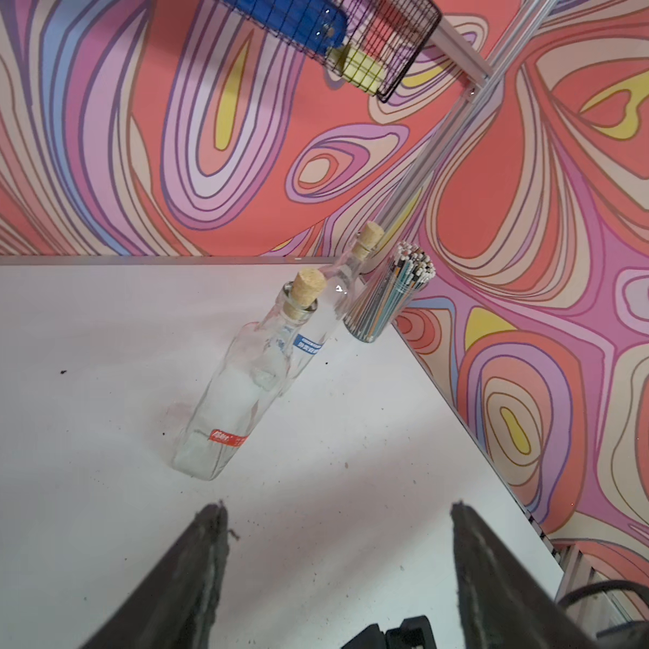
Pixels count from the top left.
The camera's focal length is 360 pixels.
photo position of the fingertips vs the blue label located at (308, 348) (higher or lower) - lower
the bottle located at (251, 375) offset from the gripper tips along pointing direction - 187 mm
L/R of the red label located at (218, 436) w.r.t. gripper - left
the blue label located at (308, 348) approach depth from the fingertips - 333 mm
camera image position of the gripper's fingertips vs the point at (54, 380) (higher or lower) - lower
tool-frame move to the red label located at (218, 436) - 110 mm left, 161 mm down and 198 mm forward
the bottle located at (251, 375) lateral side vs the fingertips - left
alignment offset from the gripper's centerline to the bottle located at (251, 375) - 69 mm left and 87 mm down
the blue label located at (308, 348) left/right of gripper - left
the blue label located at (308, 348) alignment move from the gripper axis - 32 mm left and 151 mm down
